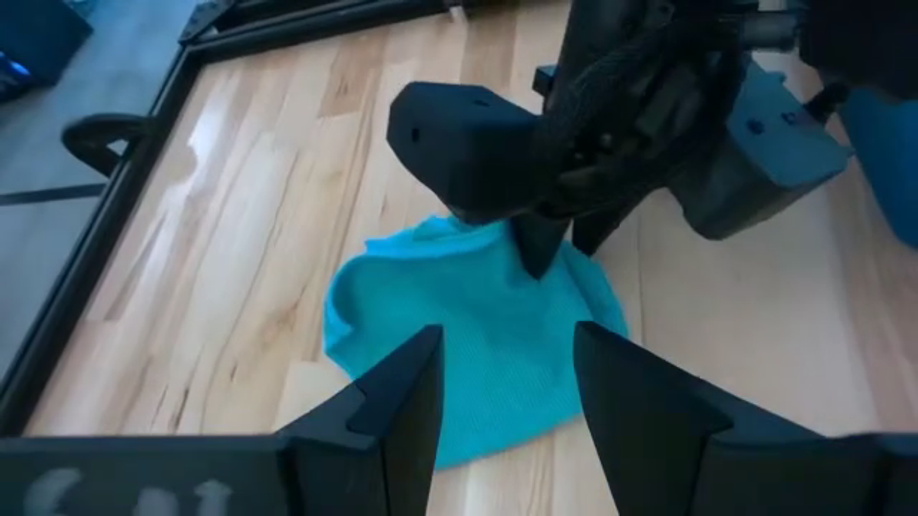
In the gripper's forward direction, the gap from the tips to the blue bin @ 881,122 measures 136mm.
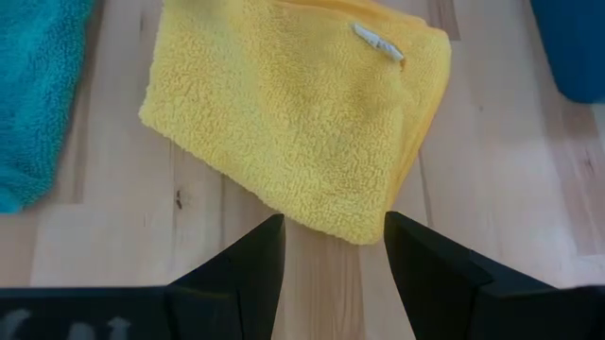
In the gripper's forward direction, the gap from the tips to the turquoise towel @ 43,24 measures 100mm.
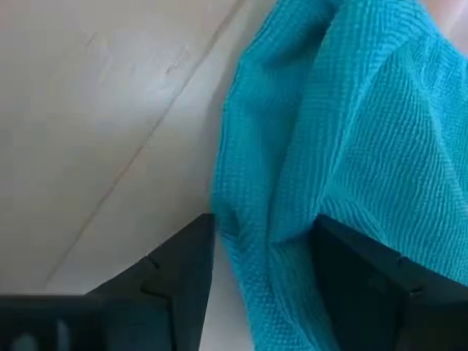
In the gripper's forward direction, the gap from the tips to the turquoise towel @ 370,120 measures 13mm.
